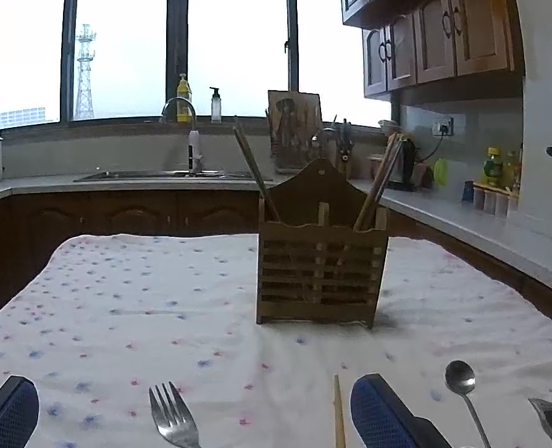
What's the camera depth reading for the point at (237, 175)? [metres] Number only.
1.82
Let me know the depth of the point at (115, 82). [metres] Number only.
1.97
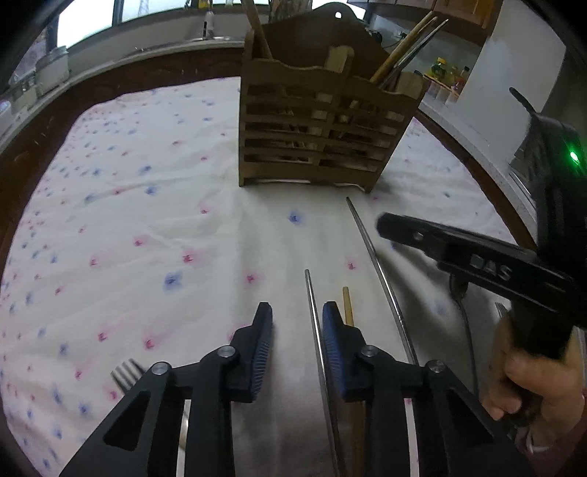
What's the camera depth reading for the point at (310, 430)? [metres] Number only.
0.10
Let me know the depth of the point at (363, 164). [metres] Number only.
0.18
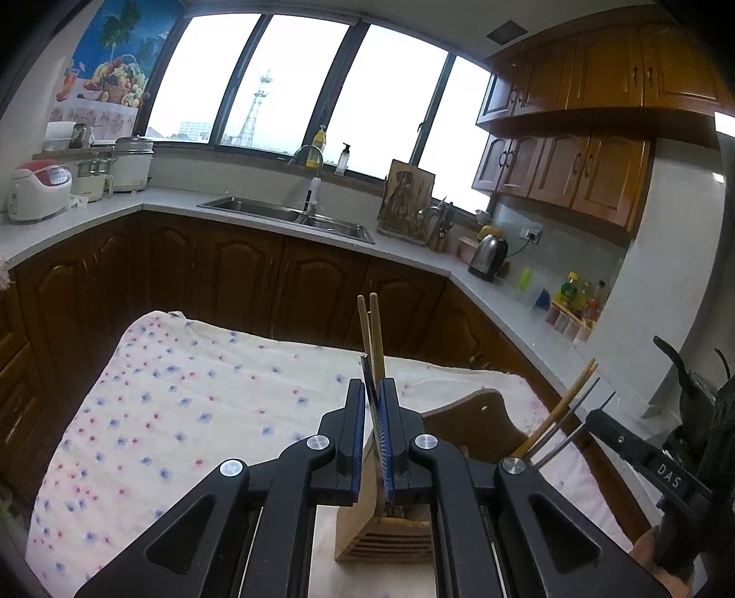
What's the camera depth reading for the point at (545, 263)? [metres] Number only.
1.34
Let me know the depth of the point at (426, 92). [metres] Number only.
1.45
